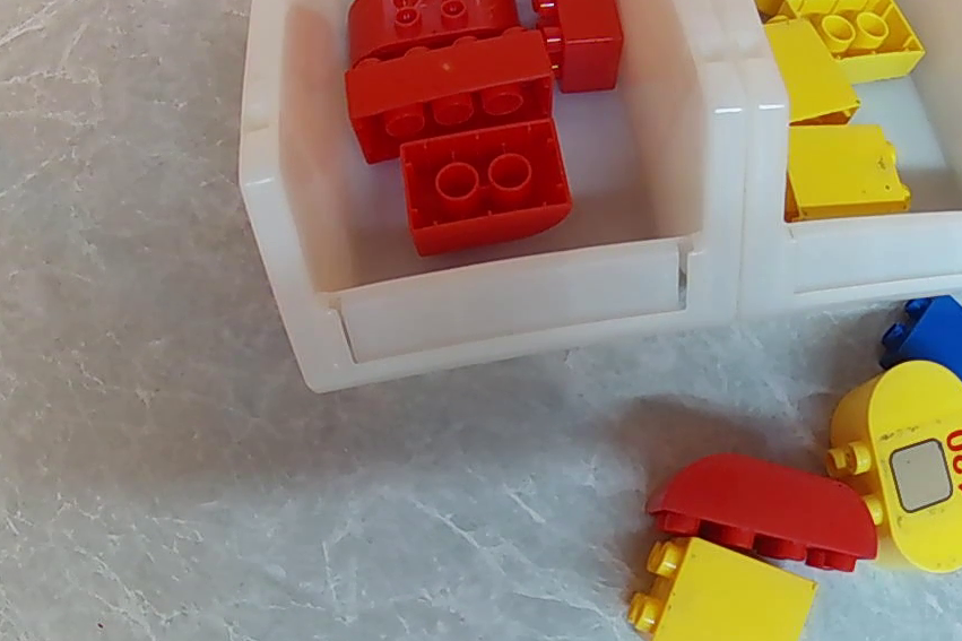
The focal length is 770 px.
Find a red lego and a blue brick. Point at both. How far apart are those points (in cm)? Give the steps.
Red lego: at (734, 500), depth ≈ 19.9 cm
Blue brick: at (939, 331), depth ≈ 22.8 cm
Difference in the image plane ≈ 9.1 cm
Depth difference = 22.8 - 19.9 = 2.9 cm
Distance = √(difference in the image plane² + depth difference²) = √(9.1² + 2.9²) = 9.6 cm
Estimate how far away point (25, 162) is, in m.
0.237
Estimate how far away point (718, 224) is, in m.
0.188
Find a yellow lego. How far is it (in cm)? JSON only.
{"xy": [718, 608], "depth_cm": 19.3}
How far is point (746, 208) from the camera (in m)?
0.186
